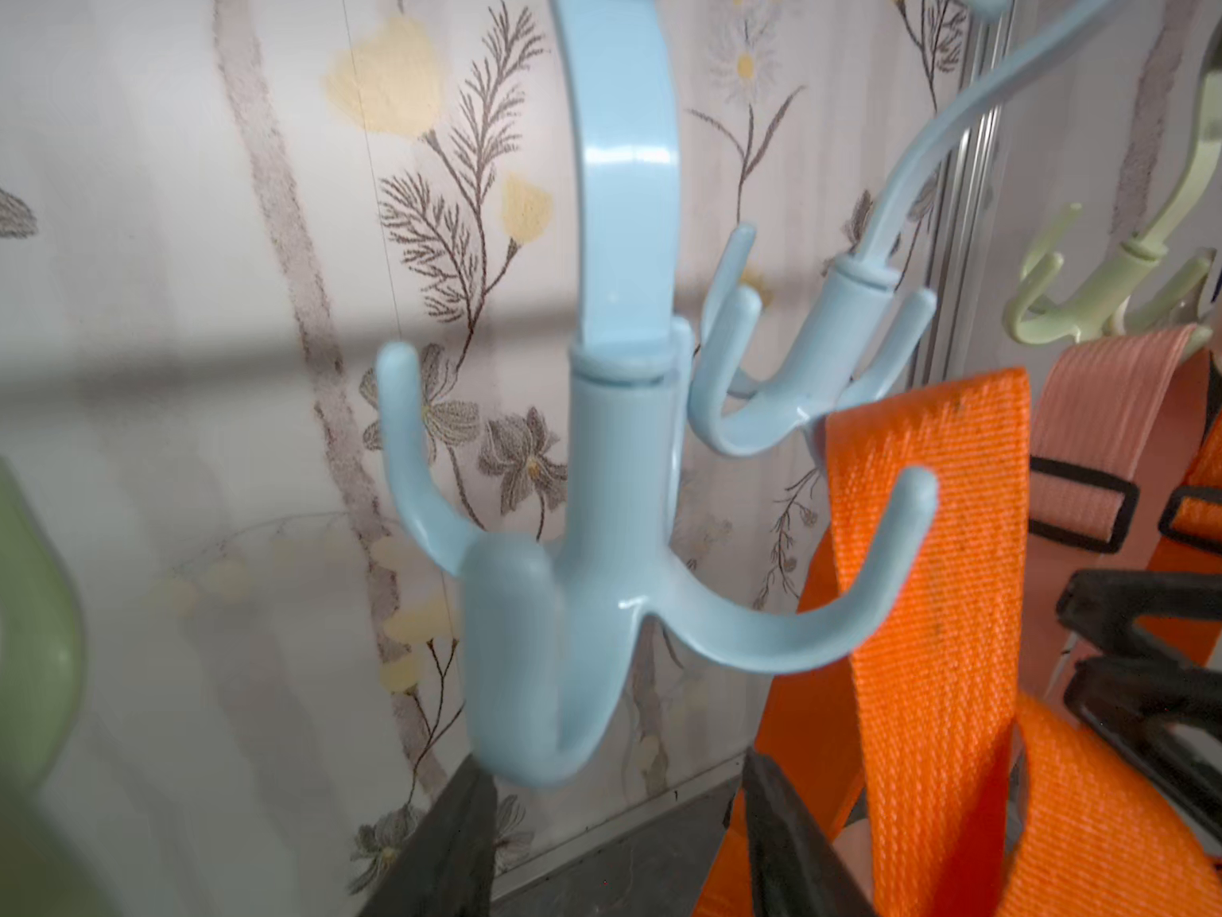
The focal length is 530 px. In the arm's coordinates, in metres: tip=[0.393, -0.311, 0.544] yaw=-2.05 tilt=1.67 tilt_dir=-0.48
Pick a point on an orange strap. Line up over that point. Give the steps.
Orange strap: at (1111, 881)
Where the gripper would land: (619, 771)
Gap right in the picture ≈ 0.115 m
Gap up in the picture ≈ 0.013 m, ignoring height (the point only appears below the landing spot because of the viewpoint)
Picture right, in the arm's axes = (cos(yaw), sin(yaw)) = (cos(-2.05), sin(-2.05)) = (-0.461, -0.887)
Picture up, in the arm's axes = (-sin(yaw), cos(yaw)) = (0.887, -0.461)
Move = gap right × picture right + gap up × picture up = 0.115 × (-0.461, -0.887) + 0.013 × (0.887, -0.461) = (-0.041, -0.108) m
New position = tip + move = (0.393, -0.311) + (-0.041, -0.108) = (0.352, -0.419) m
Distance to move = √((-0.041)² + (-0.108)²) = 0.116 m
Lined up before moving (within 0.02 m)? 0.116 ≥ 0.02, so no
